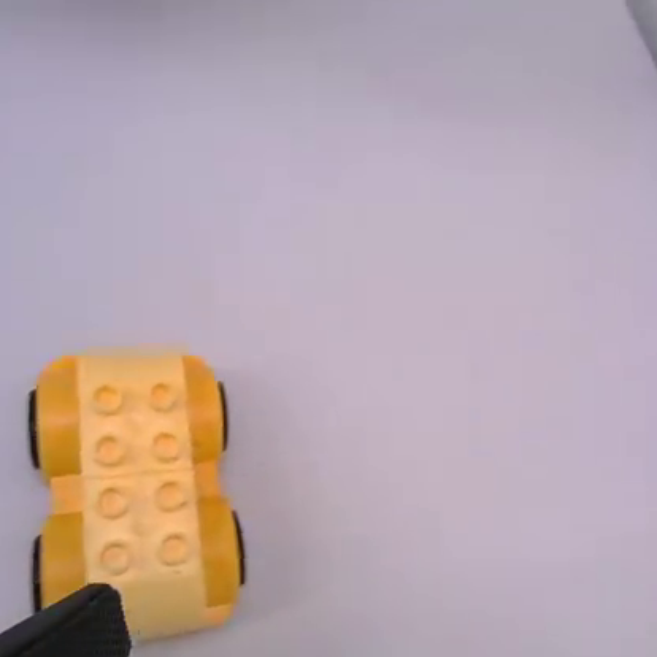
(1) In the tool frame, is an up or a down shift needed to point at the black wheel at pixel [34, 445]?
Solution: down
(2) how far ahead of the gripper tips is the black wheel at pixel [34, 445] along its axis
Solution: 3.9 in
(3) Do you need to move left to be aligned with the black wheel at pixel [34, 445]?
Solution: yes
